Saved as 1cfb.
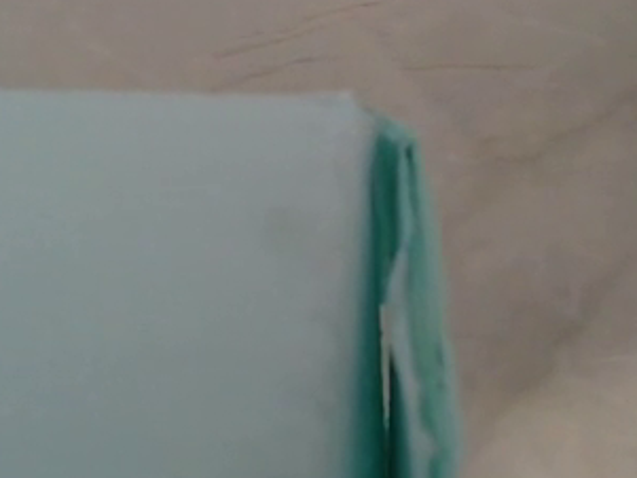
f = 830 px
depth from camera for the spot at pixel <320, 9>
approximately 17.4 centimetres

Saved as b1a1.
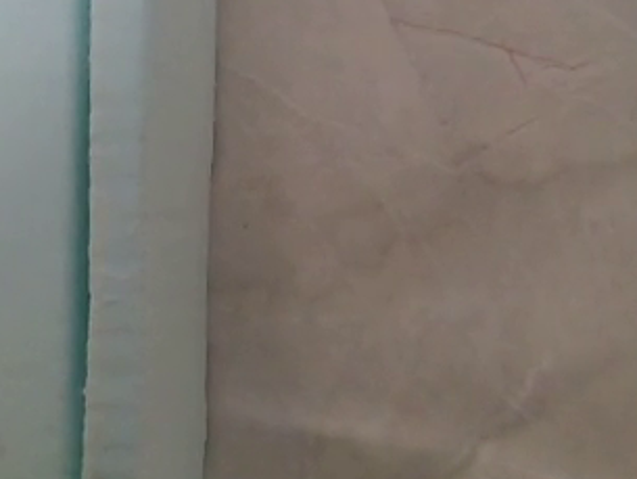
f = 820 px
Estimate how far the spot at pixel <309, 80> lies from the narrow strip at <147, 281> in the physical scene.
approximately 4.7 centimetres

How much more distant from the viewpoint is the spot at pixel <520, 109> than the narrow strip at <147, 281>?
approximately 2.9 centimetres

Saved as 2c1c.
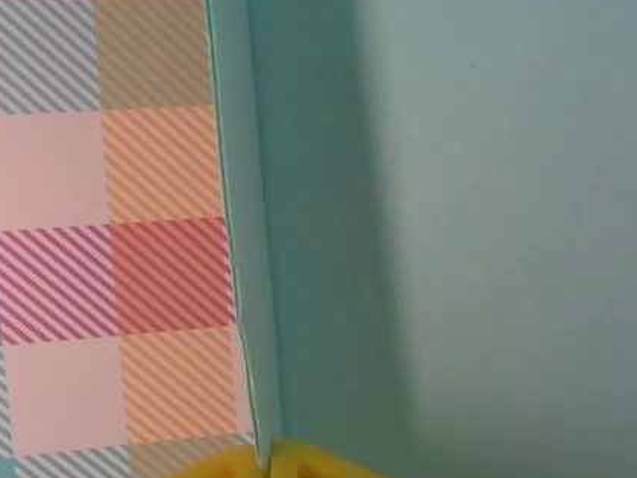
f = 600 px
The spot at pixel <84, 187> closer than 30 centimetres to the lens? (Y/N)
N

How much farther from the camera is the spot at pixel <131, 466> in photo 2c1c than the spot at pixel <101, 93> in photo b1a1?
36.7 centimetres

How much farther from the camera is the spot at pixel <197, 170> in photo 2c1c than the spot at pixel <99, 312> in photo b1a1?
37.5 centimetres

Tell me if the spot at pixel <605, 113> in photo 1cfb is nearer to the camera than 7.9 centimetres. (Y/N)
N

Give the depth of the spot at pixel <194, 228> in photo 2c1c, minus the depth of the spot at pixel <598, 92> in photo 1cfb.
30.5 centimetres

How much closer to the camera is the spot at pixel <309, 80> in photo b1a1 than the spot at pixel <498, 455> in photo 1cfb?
3.4 centimetres

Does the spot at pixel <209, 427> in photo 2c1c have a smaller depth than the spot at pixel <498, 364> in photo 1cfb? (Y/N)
N

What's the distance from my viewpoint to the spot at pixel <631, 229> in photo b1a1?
approximately 11.9 centimetres

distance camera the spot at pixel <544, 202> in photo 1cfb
approximately 16.1 centimetres

